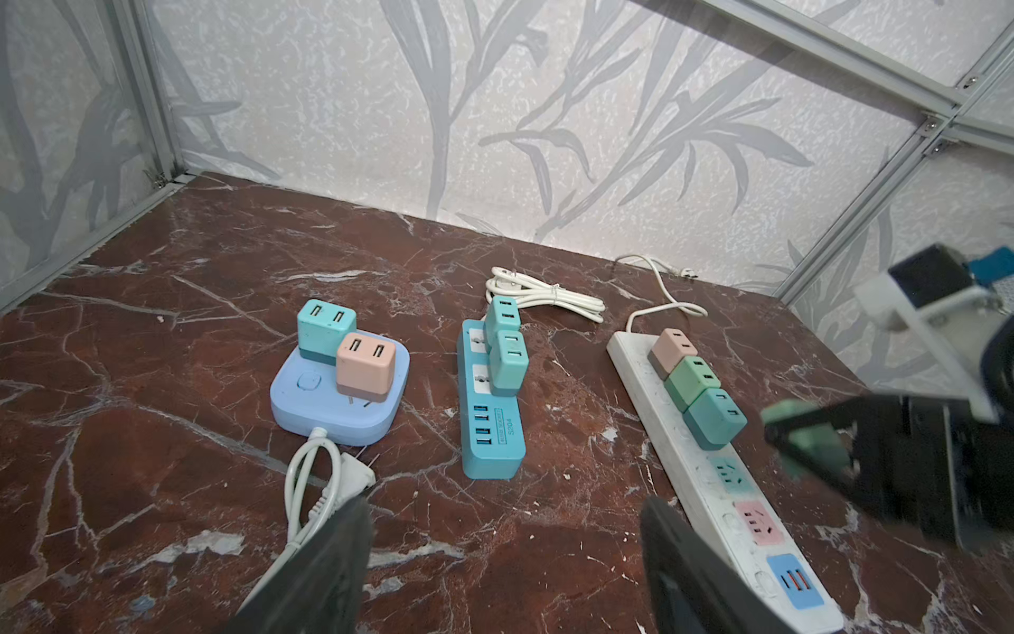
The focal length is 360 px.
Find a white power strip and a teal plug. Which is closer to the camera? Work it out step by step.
White power strip: at (720, 496), depth ≈ 33.0 cm
Teal plug: at (325, 322), depth ≈ 28.7 cm
Comparison: 28.7 < 33.0
Answer: teal plug
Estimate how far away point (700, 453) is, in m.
0.360
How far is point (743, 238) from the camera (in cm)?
74.4
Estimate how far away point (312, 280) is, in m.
0.427
